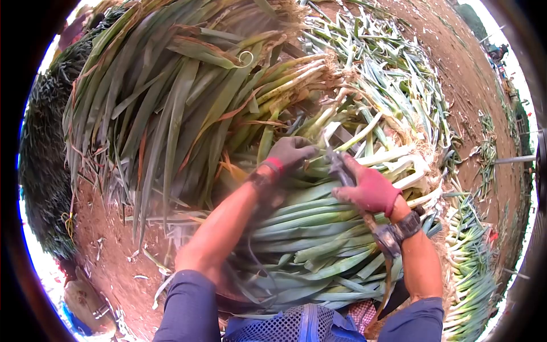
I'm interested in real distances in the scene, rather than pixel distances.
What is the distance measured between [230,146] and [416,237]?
1.464 ft

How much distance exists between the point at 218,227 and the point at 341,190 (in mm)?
227

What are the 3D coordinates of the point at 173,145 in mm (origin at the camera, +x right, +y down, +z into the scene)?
(-221, -54, 290)

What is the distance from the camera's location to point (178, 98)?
27.5 centimetres

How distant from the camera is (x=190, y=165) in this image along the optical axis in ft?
1.192

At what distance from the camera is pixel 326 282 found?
1.089ft

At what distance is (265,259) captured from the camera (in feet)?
1.188

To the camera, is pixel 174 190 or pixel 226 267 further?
pixel 174 190

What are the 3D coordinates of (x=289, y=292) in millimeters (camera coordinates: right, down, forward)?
(9, 251, 306)

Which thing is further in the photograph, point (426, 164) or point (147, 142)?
point (426, 164)

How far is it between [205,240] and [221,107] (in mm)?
265

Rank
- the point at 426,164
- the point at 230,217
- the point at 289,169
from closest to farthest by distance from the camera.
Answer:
the point at 230,217 < the point at 289,169 < the point at 426,164

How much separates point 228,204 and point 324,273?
244mm

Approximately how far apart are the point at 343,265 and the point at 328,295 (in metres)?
0.084

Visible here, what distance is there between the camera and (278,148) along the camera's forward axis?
14.63 inches

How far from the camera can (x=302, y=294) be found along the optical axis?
31.4 cm

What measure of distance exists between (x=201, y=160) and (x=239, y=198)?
0.512 ft

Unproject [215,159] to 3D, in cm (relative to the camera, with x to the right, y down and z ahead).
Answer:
(-15.8, -3.2, 37.1)

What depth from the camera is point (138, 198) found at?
285mm

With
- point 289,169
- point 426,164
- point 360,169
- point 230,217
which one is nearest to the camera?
point 230,217

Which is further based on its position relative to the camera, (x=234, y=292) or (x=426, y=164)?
(x=426, y=164)

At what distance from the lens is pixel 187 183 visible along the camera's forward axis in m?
0.370

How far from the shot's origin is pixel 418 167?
1.350 ft
